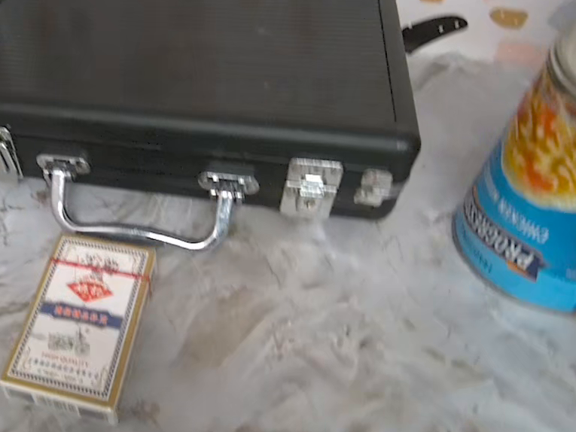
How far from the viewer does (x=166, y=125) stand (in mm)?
280

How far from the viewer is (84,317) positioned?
243mm

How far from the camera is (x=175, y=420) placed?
0.791 ft

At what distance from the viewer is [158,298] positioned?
278 millimetres

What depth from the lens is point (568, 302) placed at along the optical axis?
0.310m

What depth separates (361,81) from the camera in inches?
12.50

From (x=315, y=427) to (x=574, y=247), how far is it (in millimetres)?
143

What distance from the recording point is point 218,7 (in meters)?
0.354

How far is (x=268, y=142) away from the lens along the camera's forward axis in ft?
0.939

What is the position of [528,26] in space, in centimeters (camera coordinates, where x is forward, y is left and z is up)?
(47.1, -17.7, 13.9)

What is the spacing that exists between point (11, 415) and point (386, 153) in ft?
0.755

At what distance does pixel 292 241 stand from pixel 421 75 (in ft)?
0.625

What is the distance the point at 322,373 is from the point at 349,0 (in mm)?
236

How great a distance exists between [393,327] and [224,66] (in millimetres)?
168

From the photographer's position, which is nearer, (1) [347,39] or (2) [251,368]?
(2) [251,368]

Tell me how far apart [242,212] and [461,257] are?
4.90 inches

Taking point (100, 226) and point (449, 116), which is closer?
point (100, 226)

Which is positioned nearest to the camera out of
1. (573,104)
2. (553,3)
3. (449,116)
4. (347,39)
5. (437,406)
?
(573,104)

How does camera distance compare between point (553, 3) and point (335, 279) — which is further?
point (553, 3)

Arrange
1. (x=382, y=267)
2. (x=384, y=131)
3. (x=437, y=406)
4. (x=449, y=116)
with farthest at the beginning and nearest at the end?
(x=449, y=116), (x=382, y=267), (x=384, y=131), (x=437, y=406)

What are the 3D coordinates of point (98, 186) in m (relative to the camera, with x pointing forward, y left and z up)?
(0.319, 0.125, 0.018)

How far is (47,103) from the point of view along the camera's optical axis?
0.273m

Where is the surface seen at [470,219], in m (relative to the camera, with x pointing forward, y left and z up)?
(0.322, -0.094, -0.002)
